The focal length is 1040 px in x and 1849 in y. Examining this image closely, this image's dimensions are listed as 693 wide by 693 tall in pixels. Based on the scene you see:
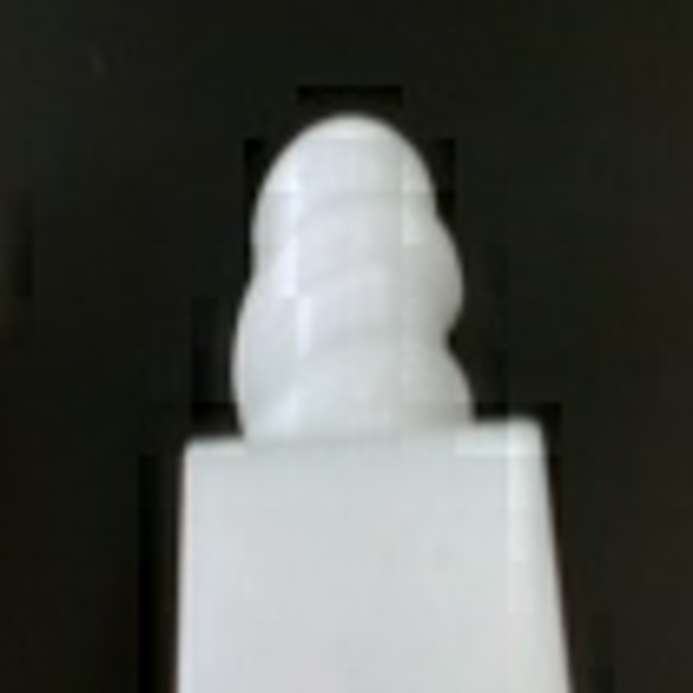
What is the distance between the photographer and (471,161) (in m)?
0.16

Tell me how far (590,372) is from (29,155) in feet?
0.29

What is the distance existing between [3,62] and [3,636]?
59 mm

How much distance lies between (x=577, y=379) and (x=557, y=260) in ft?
0.04

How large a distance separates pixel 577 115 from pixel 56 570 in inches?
3.52

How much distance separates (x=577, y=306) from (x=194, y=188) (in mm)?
59

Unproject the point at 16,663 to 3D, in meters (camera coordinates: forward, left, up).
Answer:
(0.135, 0.043, -0.023)

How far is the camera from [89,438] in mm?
146

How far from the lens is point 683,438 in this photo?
14.9 cm

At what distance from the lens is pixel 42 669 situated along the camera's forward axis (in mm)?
134

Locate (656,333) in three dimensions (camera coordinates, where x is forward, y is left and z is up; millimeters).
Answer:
(155, -45, 1)

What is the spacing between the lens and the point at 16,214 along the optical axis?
0.16 m

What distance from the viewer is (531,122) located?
0.17 metres

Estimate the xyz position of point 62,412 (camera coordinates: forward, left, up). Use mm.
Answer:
(147, 41, -5)

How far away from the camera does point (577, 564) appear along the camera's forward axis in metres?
0.14

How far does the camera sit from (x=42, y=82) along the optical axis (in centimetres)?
16.8

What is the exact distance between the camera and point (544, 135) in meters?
0.17
